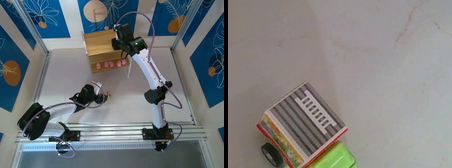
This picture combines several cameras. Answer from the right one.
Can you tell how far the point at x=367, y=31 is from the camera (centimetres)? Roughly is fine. 22 centimetres.
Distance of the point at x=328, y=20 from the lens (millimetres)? 218 millimetres.
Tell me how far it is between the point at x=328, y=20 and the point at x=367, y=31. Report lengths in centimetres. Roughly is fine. 3 centimetres.
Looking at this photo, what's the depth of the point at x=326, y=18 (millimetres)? 219 millimetres.
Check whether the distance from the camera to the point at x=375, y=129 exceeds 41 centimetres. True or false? False.
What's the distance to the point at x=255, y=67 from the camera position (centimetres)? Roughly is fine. 19 centimetres.
